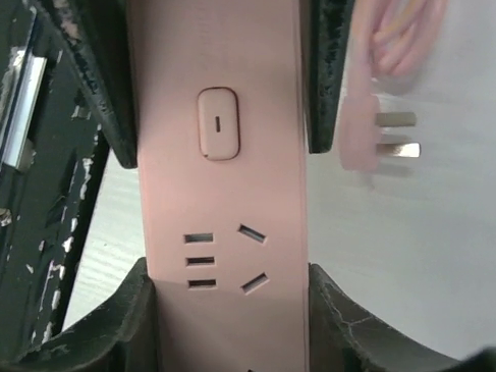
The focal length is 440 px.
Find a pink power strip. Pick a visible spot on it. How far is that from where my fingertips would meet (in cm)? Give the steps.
Where the fingertips would meet: pixel (239, 269), depth ≈ 15.0 cm
Pink power strip: pixel (215, 21), depth ≈ 10.6 cm
Ahead = object depth - fingertip depth = 10.6 - 15.0 = -4.4 cm
Right of the fingertips ≈ -0.5 cm
Down from the fingertips ≈ -6.4 cm
Total distance = sqrt(ahead^2 + right^2 + down^2) = sqrt((-4.4)^2 + (-0.5)^2 + (-6.4)^2) = 7.8 cm
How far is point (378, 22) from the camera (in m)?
0.238
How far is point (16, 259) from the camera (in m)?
0.267
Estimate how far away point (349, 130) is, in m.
0.238
